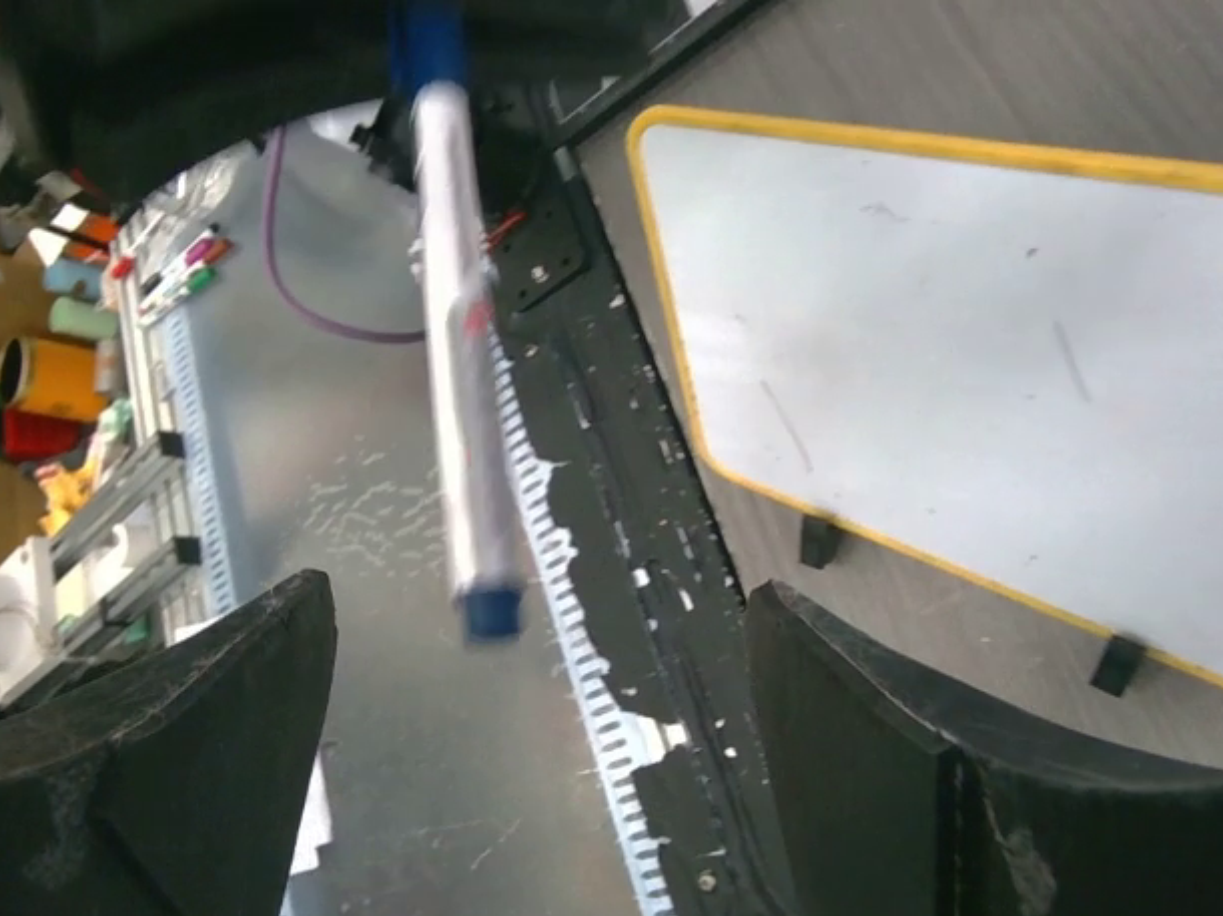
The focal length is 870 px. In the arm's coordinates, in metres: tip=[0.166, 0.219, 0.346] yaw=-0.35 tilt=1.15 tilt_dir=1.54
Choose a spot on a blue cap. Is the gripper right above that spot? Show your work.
Blue cap: pixel (488, 602)
Spot straight below the gripper: (957, 625)
Gap right in the image ≈ 0.009 m, after correcting for the viewing angle (in raw pixels, the point is left of the landing spot)
Gap up in the image ≈ -0.002 m
Image right, in the arm's axes = (cos(yaw), sin(yaw)) = (cos(-0.35), sin(-0.35)) = (0.939, -0.343)
Image up, in the arm's axes = (-sin(yaw), cos(yaw)) = (0.343, 0.939)
Move = gap right × image right + gap up × image up = 0.009 × (0.939, -0.343) + (-0.002) × (0.343, 0.939) = (0.008, -0.005) m
Target = tip + move = (0.166, 0.219) + (0.008, -0.005) = (0.174, 0.214) m
Length of the move = √(0.008² + (-0.005)²) = 0.009 m
Lined up (within 0.02 m)? 0.009 < 0.02, so yes
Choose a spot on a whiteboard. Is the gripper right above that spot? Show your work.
Whiteboard: pixel (1059, 371)
Spot straight below the gripper: (957, 625)
Gap right in the image ≈ 0.065 m
Gap up in the image ≈ 0.081 m
Image right, in the arm's axes = (cos(yaw), sin(yaw)) = (cos(-0.35), sin(-0.35)) = (0.939, -0.343)
Image up, in the arm's axes = (-sin(yaw), cos(yaw)) = (0.343, 0.939)
Move = gap right × image right + gap up × image up = 0.065 × (0.939, -0.343) + 0.081 × (0.343, 0.939) = (0.089, 0.054) m
Target = tip + move = (0.166, 0.219) + (0.089, 0.054) = (0.255, 0.273) m
Length of the move = √(0.089² + 0.054²) = 0.104 m
Lined up (within 0.02 m)? 0.104 ≥ 0.02, so no
